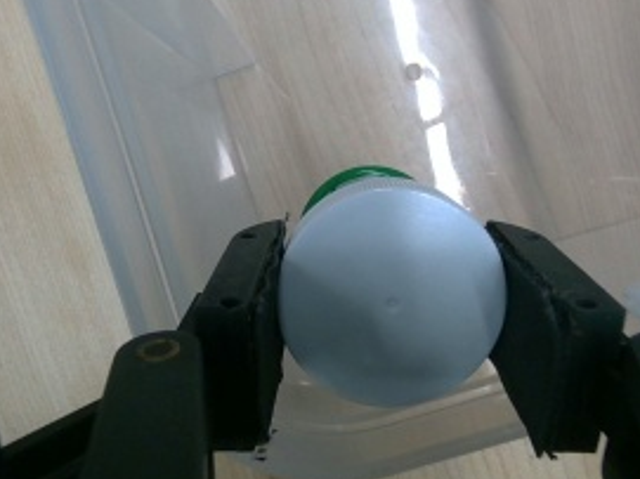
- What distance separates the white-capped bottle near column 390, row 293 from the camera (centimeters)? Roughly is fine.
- Maybe 9 cm.
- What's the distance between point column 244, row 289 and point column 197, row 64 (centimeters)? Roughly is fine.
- Just about 13 cm.
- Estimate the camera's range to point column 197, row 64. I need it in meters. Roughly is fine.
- It's 0.18 m away.
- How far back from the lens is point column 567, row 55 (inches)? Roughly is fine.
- 7 in or so.
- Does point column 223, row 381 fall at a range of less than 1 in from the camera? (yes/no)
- No
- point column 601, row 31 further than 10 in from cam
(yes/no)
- No
